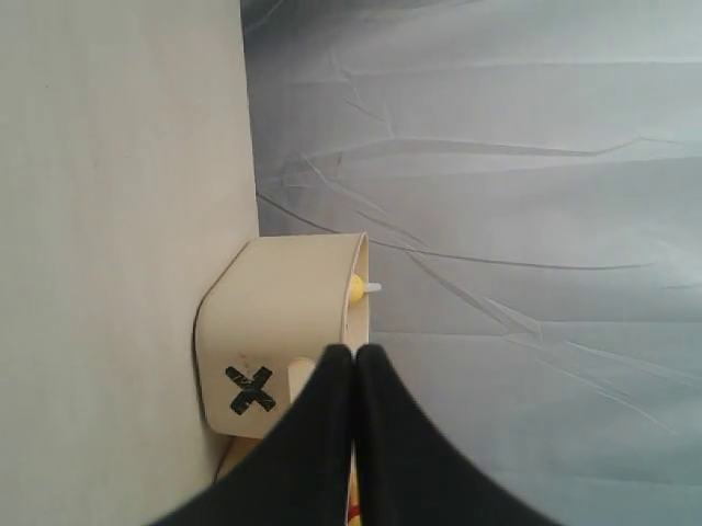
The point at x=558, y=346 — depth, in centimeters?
The camera is 82.6 cm from the point at x=558, y=346.
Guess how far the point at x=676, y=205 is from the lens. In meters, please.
Depth: 0.748 m.
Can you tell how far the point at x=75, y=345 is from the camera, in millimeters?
Looks like 333 mm.
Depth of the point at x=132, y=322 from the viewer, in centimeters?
39.8 cm.
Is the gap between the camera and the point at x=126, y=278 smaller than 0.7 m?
yes
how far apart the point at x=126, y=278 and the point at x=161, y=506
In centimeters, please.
Best guess: 20.3 cm.
